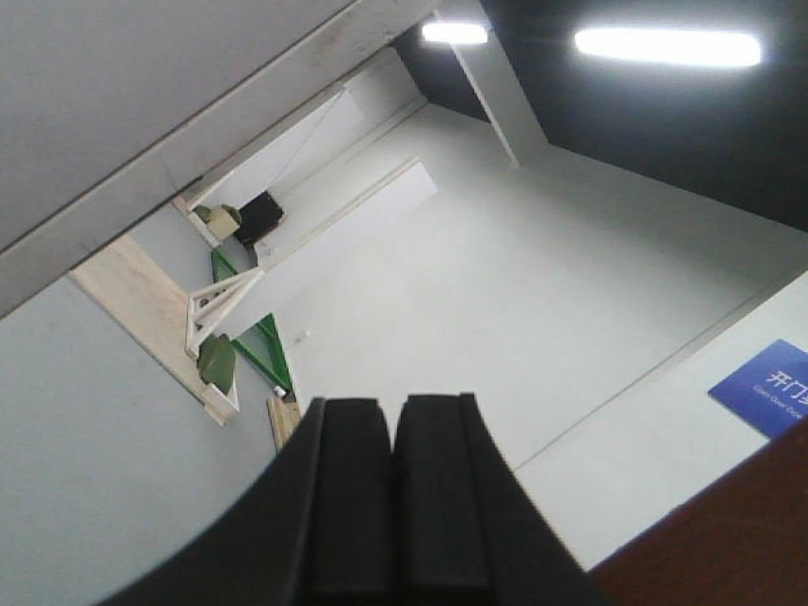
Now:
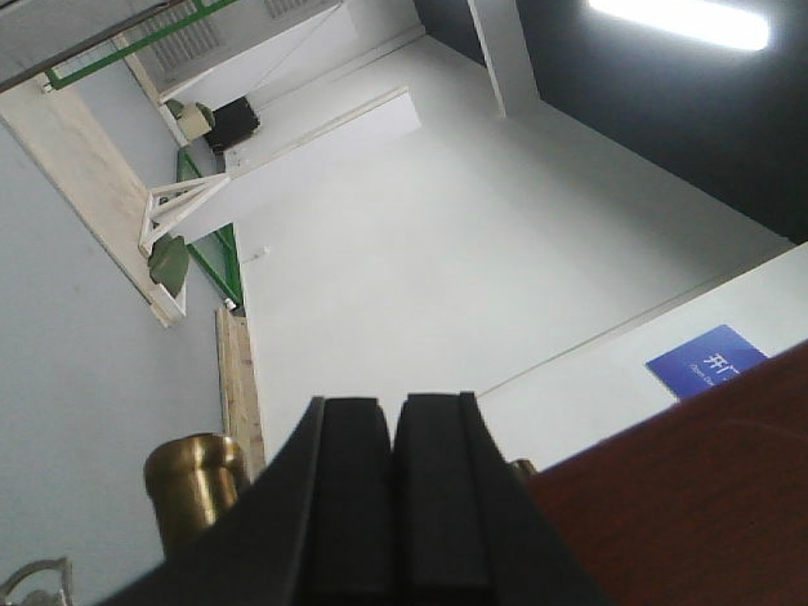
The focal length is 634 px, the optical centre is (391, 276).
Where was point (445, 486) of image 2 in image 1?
on the gripper
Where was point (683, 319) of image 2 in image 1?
[736, 340]
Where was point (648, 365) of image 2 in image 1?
[711, 393]
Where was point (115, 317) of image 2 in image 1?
[173, 425]
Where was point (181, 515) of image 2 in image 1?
out of view
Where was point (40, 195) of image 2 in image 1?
[90, 319]
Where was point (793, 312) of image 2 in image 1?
out of view
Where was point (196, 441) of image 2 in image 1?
hidden
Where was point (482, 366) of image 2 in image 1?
[541, 418]
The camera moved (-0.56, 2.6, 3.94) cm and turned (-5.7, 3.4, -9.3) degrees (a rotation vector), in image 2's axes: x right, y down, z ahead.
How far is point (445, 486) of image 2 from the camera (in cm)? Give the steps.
In image 1: it moves with the camera, so can't triangulate
Depth by eye ≈ 8.9 cm
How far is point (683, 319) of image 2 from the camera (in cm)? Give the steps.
In image 1: (736, 340)
Lens distortion: small
With the camera's turn undone = (736, 340) rotated by (5.7, -3.4, 9.3) degrees = (677, 326)
Shift in y = 326 - 319 = 7 px, too small to triangulate
Depth by eye ≈ 237.4 cm
